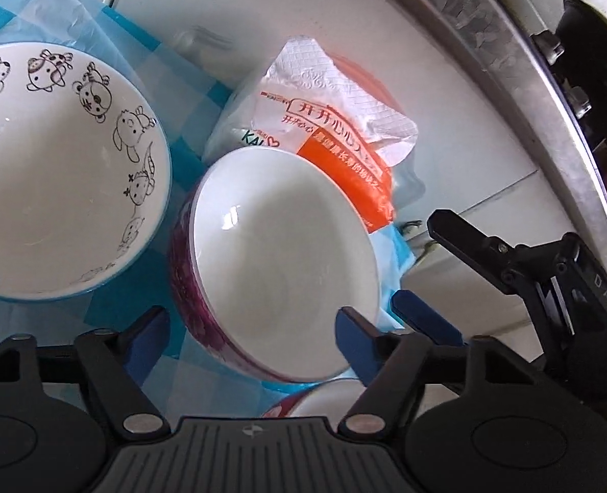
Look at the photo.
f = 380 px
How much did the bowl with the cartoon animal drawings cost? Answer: I can't tell from the photo what that bowl cost.
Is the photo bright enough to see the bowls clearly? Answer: Yes, the scene is lit well enough to see the bowls clearly.
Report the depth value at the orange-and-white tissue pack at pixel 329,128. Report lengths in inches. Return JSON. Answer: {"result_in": 9.5}
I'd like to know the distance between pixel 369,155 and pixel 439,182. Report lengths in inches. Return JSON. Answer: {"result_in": 4.5}
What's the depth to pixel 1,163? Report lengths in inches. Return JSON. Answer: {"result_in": 6.5}
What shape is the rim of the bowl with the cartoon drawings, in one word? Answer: Round
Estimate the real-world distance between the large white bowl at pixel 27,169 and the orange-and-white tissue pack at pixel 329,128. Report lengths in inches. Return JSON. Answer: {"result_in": 7.6}
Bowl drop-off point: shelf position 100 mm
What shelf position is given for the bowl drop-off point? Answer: 100 mm
